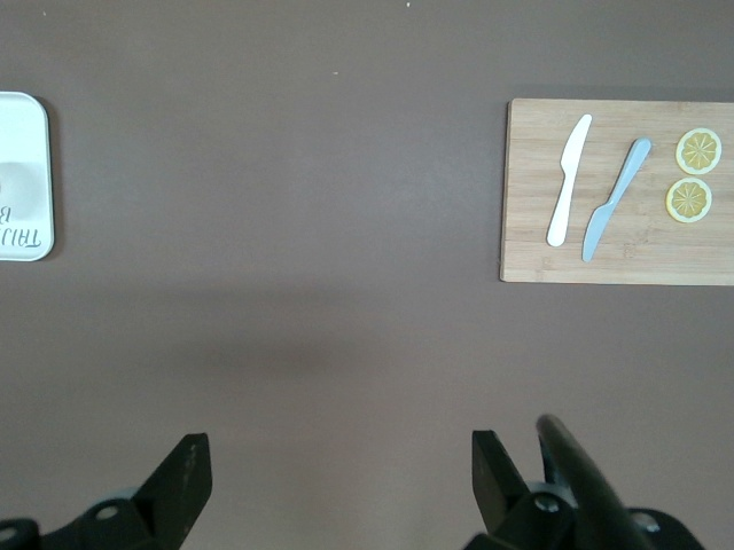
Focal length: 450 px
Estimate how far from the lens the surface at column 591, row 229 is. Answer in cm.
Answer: 58.3 cm
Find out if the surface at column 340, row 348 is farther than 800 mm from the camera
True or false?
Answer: false
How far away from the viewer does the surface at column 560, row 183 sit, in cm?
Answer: 57.7 cm
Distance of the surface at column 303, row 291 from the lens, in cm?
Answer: 60.7 cm
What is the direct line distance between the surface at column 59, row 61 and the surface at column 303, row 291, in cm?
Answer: 43.9 cm
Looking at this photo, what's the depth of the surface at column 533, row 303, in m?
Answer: 0.607 m
